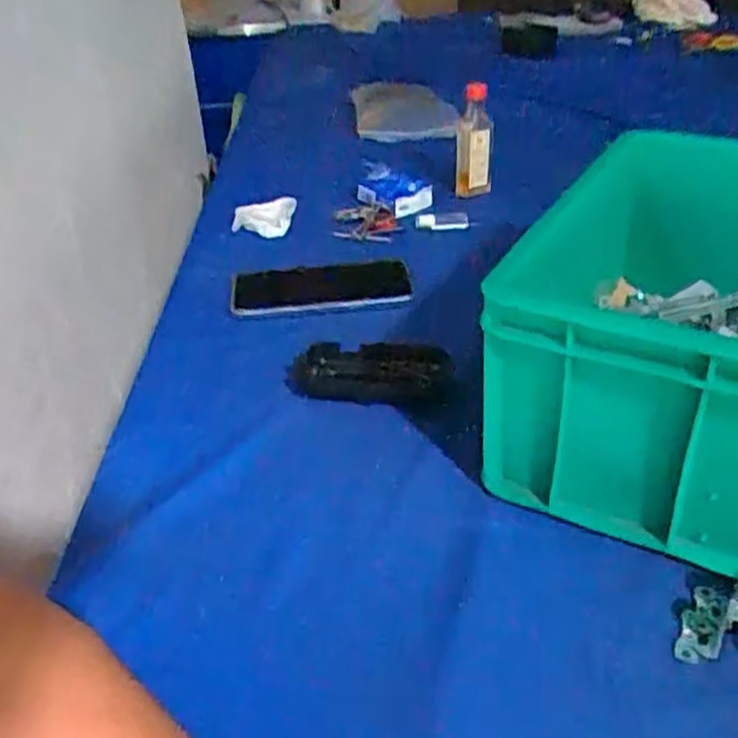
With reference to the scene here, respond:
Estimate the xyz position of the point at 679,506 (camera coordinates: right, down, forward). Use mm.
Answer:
(170, 75, 417)

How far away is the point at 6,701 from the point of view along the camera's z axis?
11.64 inches

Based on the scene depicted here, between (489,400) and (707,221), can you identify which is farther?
(707,221)

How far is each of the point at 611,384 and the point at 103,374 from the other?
0.923 metres

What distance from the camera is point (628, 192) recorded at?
1.834 ft

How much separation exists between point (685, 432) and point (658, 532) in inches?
2.95

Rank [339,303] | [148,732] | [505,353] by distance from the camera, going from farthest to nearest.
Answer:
[339,303]
[505,353]
[148,732]

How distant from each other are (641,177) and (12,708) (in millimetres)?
506

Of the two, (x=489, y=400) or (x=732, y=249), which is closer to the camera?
(x=489, y=400)

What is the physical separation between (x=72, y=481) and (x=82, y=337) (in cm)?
22.7

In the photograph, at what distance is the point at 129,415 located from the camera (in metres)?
0.624

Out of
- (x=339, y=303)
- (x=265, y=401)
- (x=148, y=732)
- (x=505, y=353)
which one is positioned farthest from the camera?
(x=339, y=303)

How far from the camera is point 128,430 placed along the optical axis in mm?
618

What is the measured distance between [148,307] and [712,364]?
3.176ft

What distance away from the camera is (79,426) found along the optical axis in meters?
1.132

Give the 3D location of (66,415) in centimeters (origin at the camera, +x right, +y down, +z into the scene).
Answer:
(-43.7, 6.6, 110.1)

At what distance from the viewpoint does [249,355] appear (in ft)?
2.019

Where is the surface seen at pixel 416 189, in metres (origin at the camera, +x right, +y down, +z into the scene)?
(0.051, -0.190, 0.808)

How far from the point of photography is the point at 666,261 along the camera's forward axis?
2.040 feet

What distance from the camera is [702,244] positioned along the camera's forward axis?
608 millimetres

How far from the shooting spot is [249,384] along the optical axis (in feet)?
1.971

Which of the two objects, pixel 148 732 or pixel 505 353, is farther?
pixel 505 353

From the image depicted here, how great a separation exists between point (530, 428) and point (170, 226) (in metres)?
0.726
